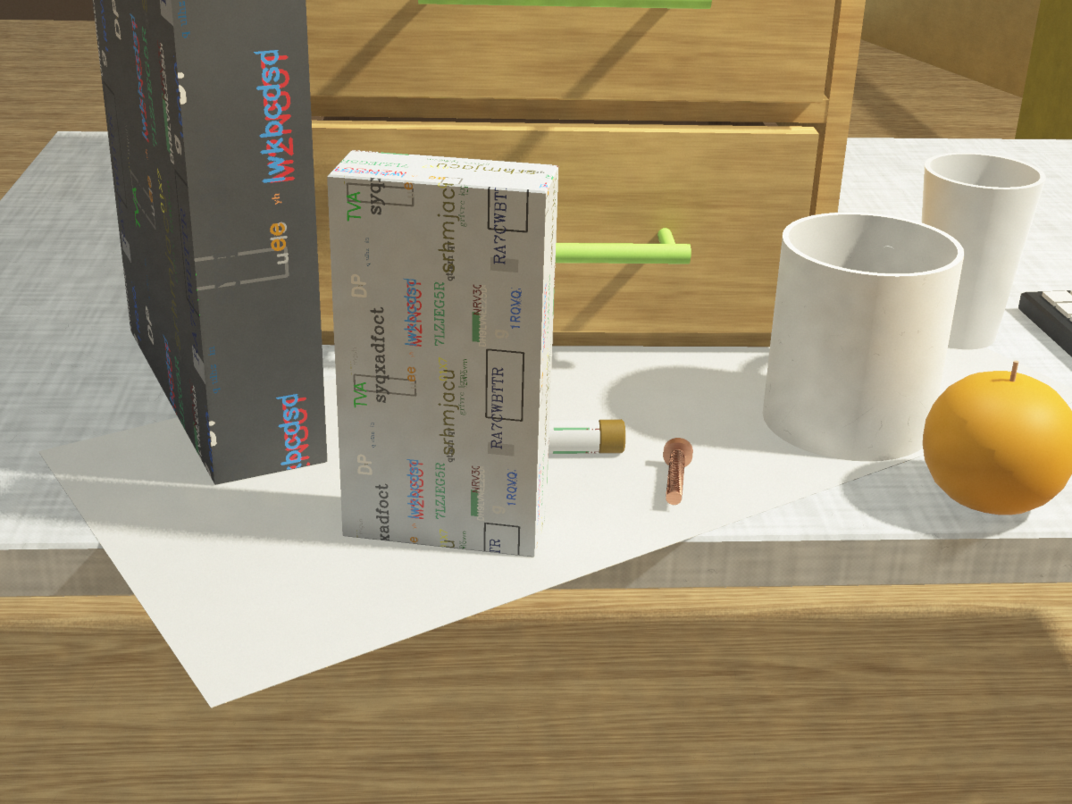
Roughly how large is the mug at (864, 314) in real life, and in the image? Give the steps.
Real span ≈ 13.7 cm
Edges: (846, 459), (877, 214)
Apparent span = √((877 - 846)² + (459 - 214)²) = 247 px
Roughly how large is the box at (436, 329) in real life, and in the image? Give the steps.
Real span ≈ 17.8 cm
Edges: (429, 545), (443, 158)
Apparent span = √((443 - 429)² + (545 - 158)²) = 387 px
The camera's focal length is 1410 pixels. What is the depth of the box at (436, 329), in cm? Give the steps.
Distance from the camera = focal length · real span / apparent span = 1410 · 17.8 / 387 = 64.9 cm
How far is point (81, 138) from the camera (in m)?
1.19
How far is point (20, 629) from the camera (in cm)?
187.6
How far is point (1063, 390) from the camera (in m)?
0.81
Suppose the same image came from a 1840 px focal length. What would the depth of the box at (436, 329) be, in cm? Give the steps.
Distance from the camera = focal length · real span / apparent span = 1840 · 17.8 / 387 = 84.6 cm
